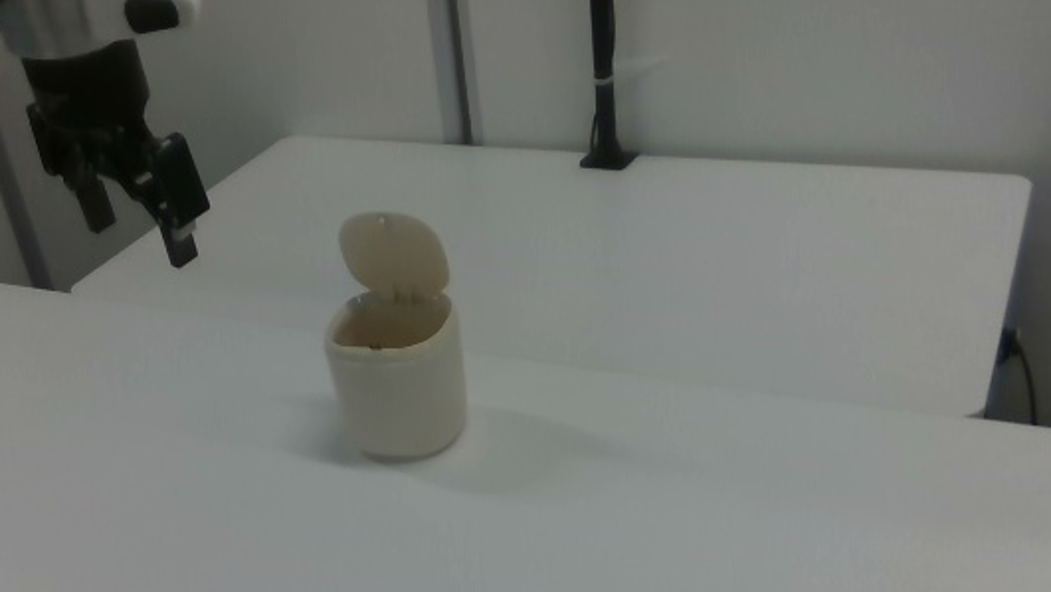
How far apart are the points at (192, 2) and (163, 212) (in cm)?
14.7
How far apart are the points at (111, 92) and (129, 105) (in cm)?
1.7
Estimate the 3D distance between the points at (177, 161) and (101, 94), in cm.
6.4
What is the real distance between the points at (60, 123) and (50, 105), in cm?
1.3
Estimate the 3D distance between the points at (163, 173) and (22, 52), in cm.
11.3
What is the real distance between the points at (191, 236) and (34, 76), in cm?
15.0
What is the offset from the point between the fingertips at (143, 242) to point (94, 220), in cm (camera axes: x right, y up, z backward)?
-4.0, 1.8, -1.1
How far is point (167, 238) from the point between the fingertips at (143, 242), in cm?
5.7
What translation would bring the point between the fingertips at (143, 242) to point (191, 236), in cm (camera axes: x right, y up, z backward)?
4.4, -0.2, 4.1
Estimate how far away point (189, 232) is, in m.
0.86
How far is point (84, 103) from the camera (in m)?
0.79
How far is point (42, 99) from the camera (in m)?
0.79
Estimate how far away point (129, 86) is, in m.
0.80
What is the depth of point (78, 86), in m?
0.78
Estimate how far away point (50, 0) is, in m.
0.73
